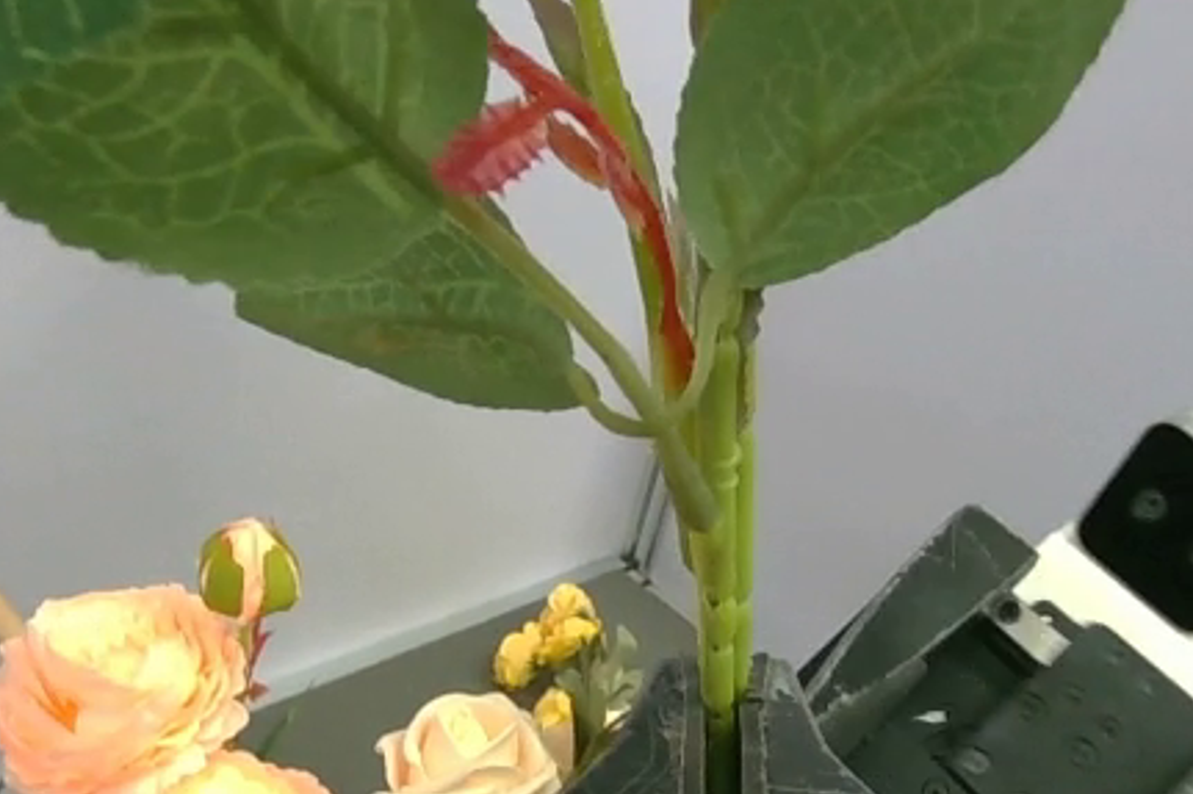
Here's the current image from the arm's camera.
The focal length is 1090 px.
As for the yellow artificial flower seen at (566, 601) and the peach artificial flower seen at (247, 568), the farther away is the yellow artificial flower.
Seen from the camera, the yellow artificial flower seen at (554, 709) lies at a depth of nine hundred sixteen millimetres.
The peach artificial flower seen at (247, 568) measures twenty-six millimetres across.
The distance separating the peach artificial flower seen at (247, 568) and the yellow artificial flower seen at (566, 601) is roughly seven hundred twenty-two millimetres.
